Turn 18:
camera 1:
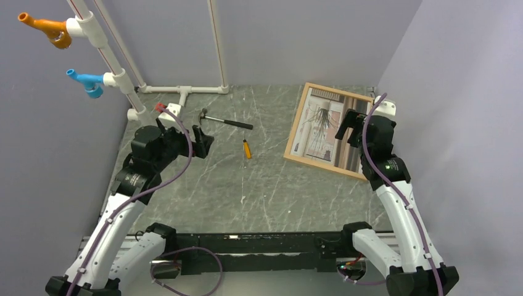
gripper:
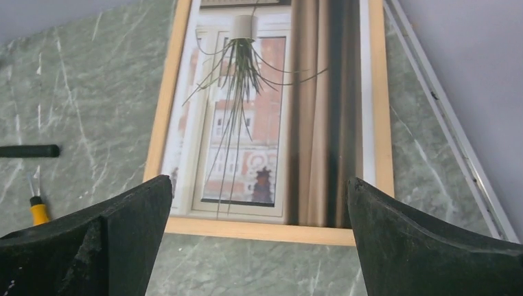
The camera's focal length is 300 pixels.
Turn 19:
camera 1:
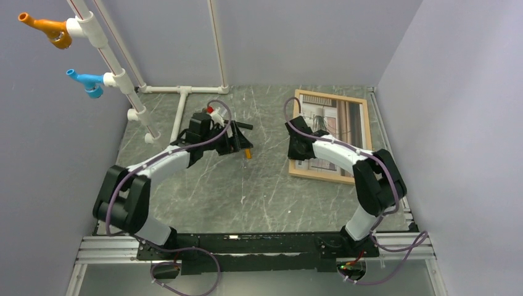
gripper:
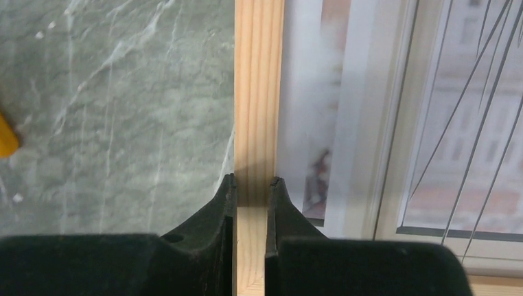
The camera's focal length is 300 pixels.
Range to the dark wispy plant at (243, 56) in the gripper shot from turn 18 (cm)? 46.7 centimetres
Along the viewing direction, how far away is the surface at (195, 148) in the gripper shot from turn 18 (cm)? 43.2 centimetres
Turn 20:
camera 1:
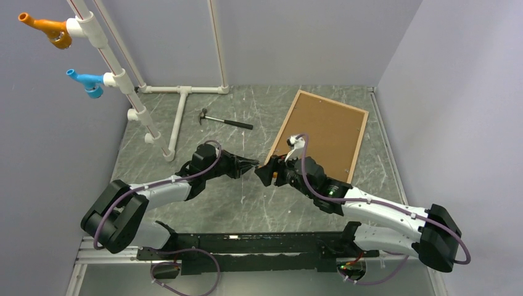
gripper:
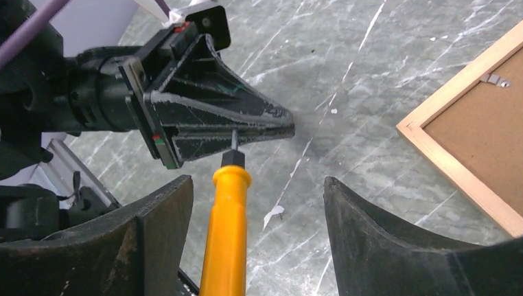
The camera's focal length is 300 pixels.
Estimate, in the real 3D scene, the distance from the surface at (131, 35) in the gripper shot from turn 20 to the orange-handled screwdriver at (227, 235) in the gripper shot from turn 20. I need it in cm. 61.0 centimetres
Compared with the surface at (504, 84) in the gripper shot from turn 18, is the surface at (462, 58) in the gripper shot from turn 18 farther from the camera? yes
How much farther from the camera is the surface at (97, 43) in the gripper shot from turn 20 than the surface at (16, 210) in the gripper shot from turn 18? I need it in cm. 15.5 centimetres
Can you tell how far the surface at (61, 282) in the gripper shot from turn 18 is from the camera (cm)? 7.3 centimetres
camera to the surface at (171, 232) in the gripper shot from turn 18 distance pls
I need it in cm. 39.2 centimetres
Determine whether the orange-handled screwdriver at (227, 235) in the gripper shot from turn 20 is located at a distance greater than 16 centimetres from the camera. no
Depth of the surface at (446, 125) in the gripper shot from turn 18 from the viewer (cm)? 40.0 centimetres
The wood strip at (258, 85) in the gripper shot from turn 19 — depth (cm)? 12.5 centimetres
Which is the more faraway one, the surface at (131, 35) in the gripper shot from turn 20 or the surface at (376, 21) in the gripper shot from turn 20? the surface at (131, 35) in the gripper shot from turn 20
